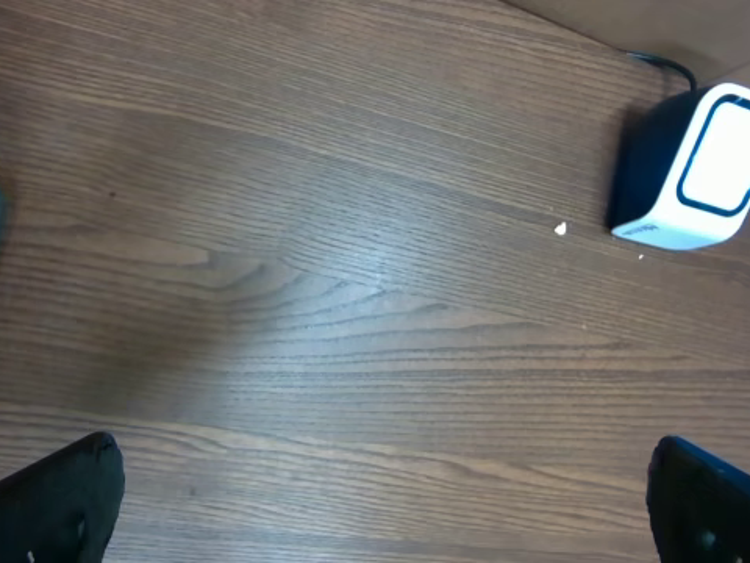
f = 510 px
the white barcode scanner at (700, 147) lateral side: Right
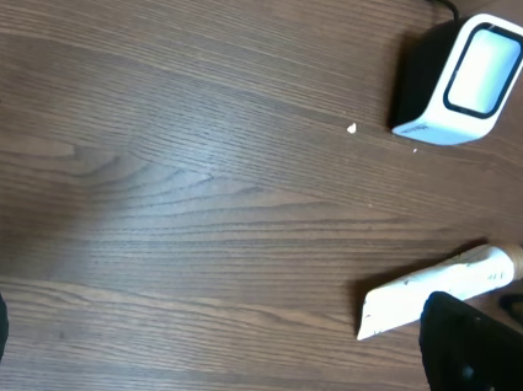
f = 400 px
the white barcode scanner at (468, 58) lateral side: Right
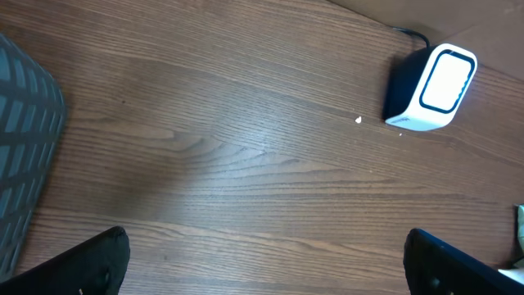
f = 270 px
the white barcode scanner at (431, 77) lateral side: Right
